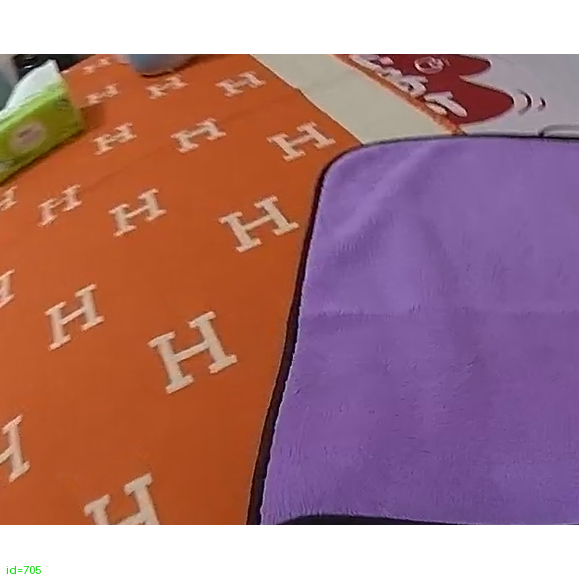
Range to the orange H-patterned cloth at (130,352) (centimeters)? 32.8
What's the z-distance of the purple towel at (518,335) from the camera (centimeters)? 26.0
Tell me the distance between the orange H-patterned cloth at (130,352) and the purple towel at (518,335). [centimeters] 23.3
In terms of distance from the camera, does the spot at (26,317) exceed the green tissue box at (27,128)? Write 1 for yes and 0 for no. 0
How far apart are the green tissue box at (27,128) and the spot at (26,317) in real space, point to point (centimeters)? 29.8
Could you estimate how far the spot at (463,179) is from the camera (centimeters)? 35.6
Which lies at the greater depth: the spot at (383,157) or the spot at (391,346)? spot at (383,157)
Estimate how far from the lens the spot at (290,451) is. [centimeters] 24.7
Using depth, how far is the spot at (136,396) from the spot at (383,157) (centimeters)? 24.5
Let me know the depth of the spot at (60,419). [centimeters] 30.8
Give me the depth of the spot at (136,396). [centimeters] 30.2
